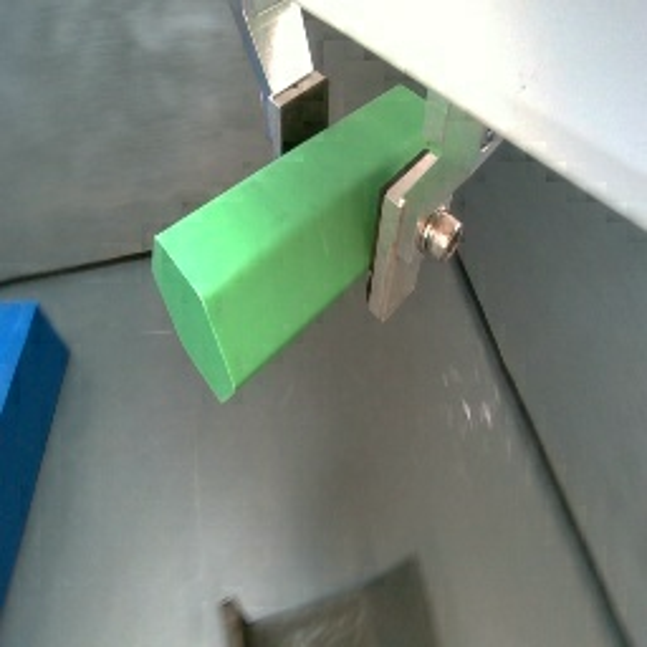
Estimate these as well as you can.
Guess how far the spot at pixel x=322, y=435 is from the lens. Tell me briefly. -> Looks like 29.8 cm.
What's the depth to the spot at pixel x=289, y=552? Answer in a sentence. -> I'd estimate 26.1 cm.
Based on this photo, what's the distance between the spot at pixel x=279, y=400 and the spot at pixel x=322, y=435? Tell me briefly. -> Roughly 4.0 cm in a straight line.
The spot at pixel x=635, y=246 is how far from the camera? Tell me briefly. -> Depth: 27.2 cm.
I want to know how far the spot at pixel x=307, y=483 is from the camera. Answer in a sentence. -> The depth is 28.2 cm.
